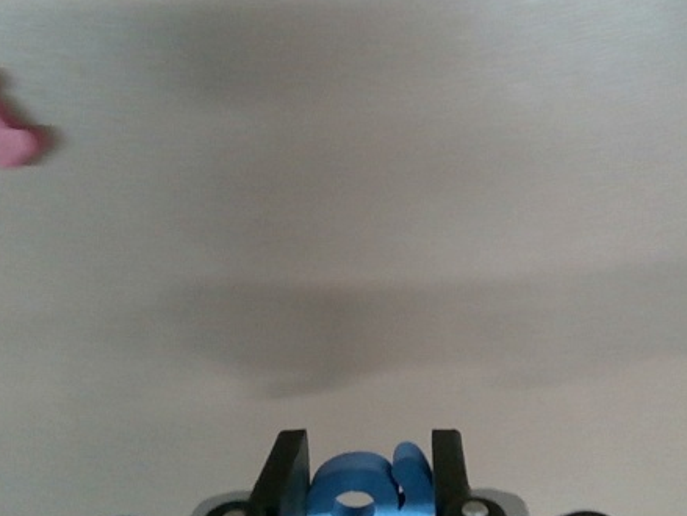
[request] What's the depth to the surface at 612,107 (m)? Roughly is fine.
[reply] Looks like 0.19 metres.
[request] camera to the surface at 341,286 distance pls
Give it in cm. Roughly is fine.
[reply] About 22 centimetres.
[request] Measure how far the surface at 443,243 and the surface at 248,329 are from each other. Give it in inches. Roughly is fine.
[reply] Looks like 3 inches.
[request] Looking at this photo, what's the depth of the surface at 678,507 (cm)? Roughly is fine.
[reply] Around 24 centimetres.
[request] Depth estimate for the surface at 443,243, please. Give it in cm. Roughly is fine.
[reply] It's about 21 centimetres away.
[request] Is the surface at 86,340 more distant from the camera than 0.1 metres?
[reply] Yep
